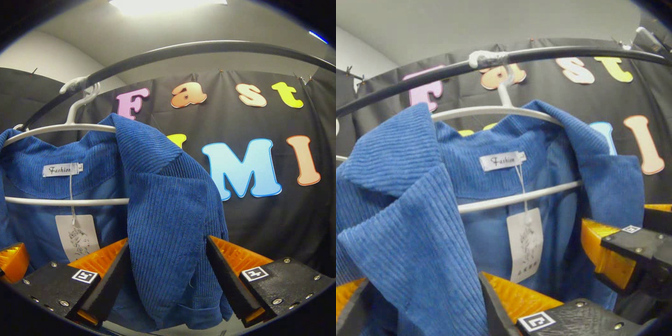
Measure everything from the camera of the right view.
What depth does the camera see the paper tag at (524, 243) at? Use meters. Roughly 0.223 m.
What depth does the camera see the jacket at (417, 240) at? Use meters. Roughly 0.102 m.
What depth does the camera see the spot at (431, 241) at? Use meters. Roughly 0.103 m.
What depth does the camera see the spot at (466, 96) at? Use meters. Roughly 0.978 m.
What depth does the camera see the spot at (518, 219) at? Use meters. Roughly 0.220 m.
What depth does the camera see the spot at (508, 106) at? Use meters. Roughly 0.218 m.
